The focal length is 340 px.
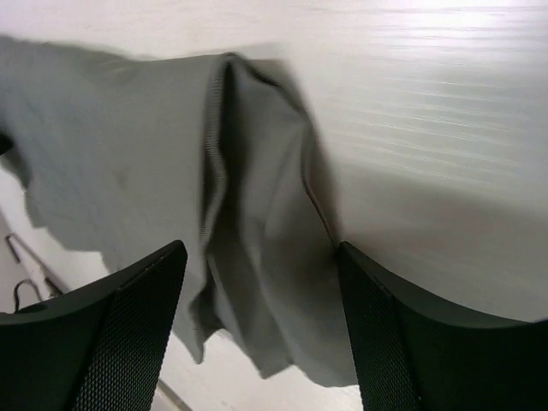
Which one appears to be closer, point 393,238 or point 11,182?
point 393,238

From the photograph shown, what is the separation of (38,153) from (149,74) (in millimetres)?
263

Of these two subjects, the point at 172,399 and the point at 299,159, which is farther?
the point at 172,399

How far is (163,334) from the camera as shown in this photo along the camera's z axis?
121 mm

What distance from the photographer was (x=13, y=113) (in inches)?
12.71

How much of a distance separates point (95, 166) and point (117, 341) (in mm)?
185

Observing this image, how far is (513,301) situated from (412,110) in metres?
0.072

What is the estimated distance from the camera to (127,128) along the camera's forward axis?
0.174 m

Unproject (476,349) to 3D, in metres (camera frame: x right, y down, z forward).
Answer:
(0.029, 0.020, 0.048)

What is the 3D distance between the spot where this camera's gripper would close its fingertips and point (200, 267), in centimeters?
4.9

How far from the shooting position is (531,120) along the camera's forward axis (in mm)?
87

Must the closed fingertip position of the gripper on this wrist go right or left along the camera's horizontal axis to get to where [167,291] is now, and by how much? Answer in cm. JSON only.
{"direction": "left", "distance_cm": 3.3}

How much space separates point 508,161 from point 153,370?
128 mm

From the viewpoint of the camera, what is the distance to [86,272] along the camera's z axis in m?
0.493

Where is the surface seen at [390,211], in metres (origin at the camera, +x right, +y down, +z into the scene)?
(0.043, 0.000, 0.126)

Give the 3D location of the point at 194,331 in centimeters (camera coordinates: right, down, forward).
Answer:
(-5.4, 8.2, 22.7)

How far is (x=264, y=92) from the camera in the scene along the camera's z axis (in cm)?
12.6

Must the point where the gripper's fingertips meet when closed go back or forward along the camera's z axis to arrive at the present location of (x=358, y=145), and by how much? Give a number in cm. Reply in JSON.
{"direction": "back", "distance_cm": 2.7}

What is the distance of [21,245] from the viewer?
2.630 ft

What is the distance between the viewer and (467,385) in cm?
5.5

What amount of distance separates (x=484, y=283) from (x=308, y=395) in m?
0.155

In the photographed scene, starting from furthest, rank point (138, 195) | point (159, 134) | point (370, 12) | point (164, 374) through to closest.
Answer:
point (164, 374)
point (138, 195)
point (159, 134)
point (370, 12)

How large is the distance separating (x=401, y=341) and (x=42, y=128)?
0.331 metres

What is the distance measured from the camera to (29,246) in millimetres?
753

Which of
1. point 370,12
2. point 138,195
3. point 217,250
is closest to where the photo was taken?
point 370,12

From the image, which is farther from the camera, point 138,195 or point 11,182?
point 11,182

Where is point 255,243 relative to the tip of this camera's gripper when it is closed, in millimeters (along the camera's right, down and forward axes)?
(-3, 0, 16)
